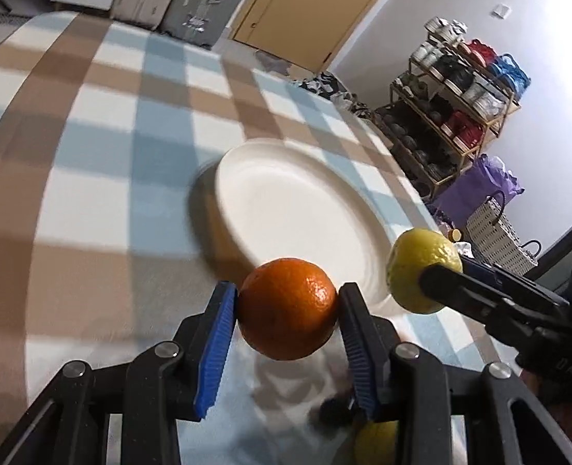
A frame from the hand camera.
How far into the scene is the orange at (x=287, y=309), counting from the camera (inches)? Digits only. 4.4
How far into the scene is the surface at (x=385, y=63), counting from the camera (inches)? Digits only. 82.8
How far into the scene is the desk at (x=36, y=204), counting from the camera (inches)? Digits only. 6.5
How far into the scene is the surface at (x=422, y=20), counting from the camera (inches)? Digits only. 71.2
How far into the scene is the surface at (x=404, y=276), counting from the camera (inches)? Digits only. 6.4
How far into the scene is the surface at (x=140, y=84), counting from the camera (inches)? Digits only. 12.2
